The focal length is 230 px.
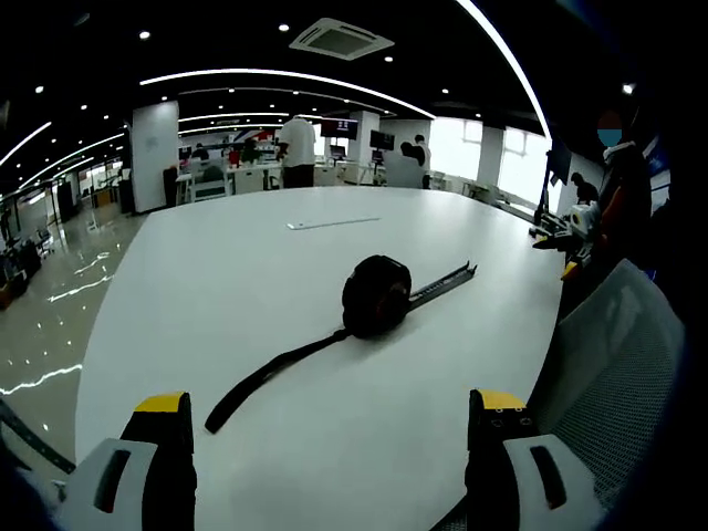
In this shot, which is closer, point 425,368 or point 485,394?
point 485,394

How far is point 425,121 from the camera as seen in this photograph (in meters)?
5.326

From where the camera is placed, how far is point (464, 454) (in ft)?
0.470

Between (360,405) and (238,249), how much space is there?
1.272 ft

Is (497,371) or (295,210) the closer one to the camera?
(497,371)

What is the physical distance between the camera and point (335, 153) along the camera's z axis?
4799 millimetres

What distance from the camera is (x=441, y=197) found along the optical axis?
4.055 ft

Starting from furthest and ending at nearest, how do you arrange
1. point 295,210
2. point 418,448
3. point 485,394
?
1. point 295,210
2. point 418,448
3. point 485,394

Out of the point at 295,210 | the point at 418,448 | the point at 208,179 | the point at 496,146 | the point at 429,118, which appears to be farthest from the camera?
the point at 429,118

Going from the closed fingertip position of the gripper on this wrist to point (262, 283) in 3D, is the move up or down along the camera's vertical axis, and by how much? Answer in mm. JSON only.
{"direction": "up", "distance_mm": 51}

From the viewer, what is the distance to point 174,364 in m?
0.197

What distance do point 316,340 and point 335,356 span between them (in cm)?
3.2

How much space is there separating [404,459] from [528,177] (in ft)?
19.311

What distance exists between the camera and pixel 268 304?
12.00 inches

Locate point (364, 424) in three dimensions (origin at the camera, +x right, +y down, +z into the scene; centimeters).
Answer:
(1.8, 12.6, 17.6)

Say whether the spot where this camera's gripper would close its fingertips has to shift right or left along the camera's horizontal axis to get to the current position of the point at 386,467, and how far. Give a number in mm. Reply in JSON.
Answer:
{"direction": "right", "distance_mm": 31}

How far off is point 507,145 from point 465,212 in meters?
5.204

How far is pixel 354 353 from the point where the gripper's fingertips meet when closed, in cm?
13.2

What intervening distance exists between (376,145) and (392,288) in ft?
15.816

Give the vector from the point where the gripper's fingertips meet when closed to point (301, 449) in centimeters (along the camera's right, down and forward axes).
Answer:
(-3.7, 7.9, 3.5)

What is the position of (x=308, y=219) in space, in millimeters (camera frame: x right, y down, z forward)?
(-99, -166, 636)

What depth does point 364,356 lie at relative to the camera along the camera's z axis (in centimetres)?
24.2

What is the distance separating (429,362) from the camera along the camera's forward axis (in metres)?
0.238

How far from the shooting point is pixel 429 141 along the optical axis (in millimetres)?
5511

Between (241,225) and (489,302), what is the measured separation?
1.966 feet

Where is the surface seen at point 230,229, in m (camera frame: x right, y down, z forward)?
(-0.290, -0.127, 0.545)

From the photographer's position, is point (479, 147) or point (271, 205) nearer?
point (271, 205)
